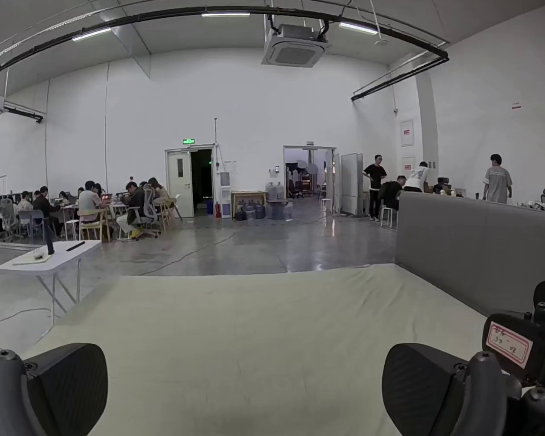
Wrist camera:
What is the depth value of the surface at column 337, row 274? Roughly is fine.
Answer:
About 151 centimeters.
the depth at the surface at column 429, row 163? Roughly is fine.
Answer:
The depth is 683 centimeters.
Which one is farther, camera-wise: the surface at column 203, row 365 or the surface at column 98, row 52?
Answer:
The surface at column 98, row 52 sits farther back.
Judging from the image, how far is the surface at column 98, row 52 from the surface at column 203, row 365? Roughly is fine.
Answer:
approx 838 centimeters
From the camera, how far is the surface at column 206, row 88? Roughly is fine.
Answer:
About 652 centimeters.
Distance of the surface at column 144, row 72 from the lens? Roughly is fine.
Answer:
Roughly 564 centimeters from the viewpoint.
Checking: how far is the surface at column 206, row 88 from the surface at column 144, row 72? Roughly is fine.
Answer:
Around 192 centimeters.
300 centimeters — is the surface at column 238, row 132 closer than that to the camera?
Answer:
no
